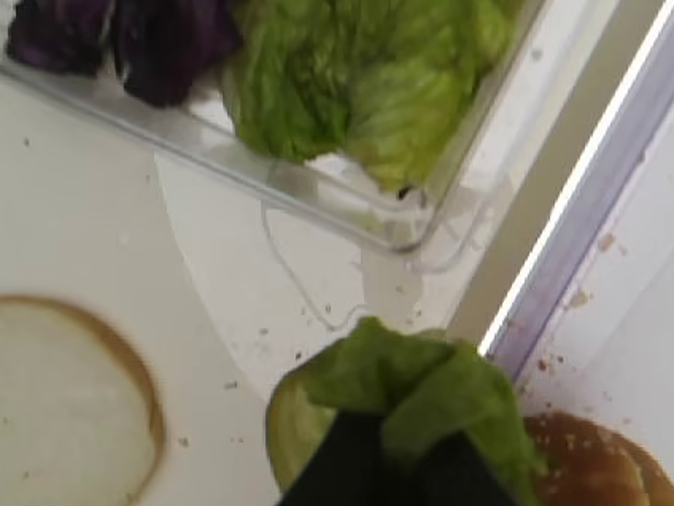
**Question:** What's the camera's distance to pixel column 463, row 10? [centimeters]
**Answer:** 22.6 cm

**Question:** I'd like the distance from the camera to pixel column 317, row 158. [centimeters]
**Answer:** 24.7 cm

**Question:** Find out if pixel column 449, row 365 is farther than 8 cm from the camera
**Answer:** Yes

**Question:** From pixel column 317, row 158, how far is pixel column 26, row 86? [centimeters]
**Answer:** 10.3 cm

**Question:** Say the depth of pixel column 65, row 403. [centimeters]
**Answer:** 27.9 cm

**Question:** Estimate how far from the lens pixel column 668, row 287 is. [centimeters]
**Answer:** 27.1 cm

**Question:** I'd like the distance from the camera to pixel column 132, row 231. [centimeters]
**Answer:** 27.8 cm

